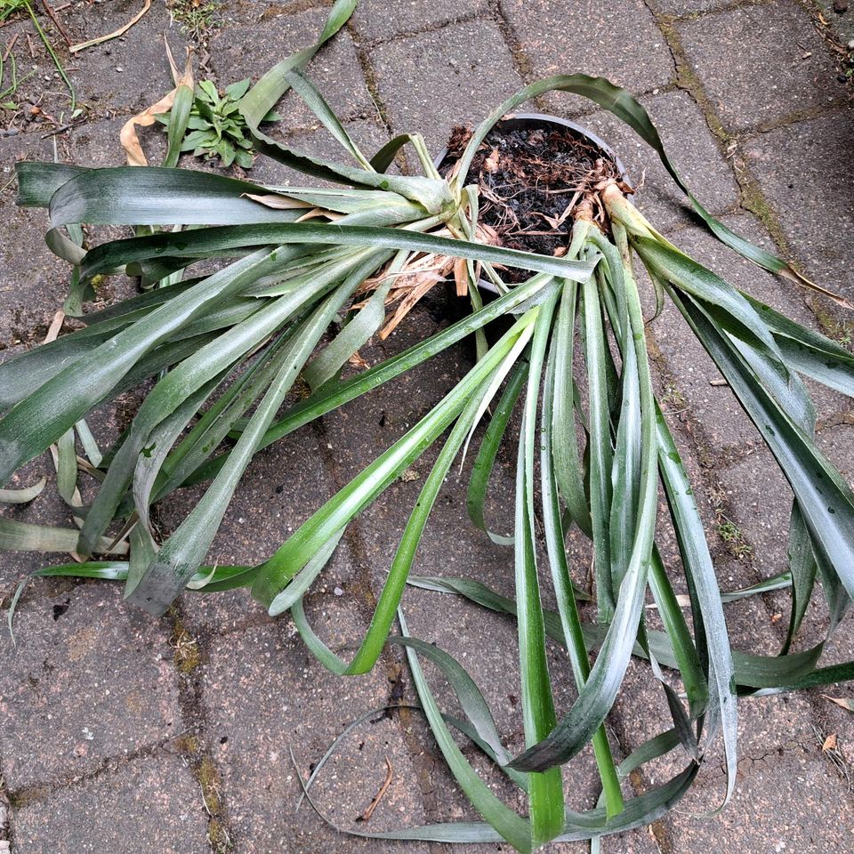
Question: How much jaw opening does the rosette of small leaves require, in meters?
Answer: 0.11 metres

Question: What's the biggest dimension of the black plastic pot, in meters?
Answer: 0.17 metres

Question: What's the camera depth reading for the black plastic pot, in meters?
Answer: 1.22 metres

